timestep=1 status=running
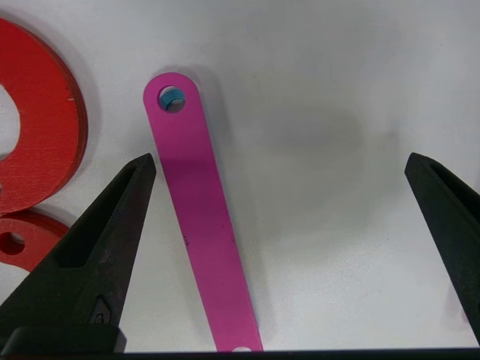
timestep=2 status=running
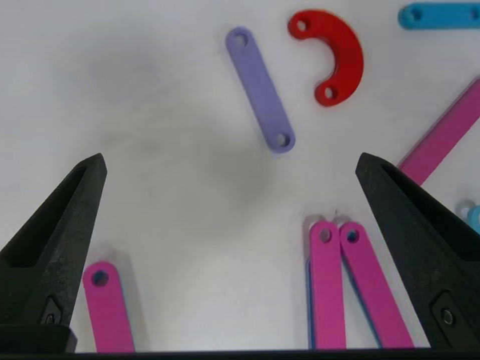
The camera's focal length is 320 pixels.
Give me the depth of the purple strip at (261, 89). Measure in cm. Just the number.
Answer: 21.4
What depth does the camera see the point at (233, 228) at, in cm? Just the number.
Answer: 21.2
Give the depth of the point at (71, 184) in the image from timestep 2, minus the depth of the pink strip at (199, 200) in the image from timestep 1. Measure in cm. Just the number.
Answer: -3.3
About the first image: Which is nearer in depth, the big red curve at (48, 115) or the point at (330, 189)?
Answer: big red curve at (48, 115)
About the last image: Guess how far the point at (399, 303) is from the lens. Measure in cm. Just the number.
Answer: 24.1
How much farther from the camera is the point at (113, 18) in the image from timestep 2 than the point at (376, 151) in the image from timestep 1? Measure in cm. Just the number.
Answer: 6.2
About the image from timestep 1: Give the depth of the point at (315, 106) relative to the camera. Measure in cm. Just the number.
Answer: 13.0
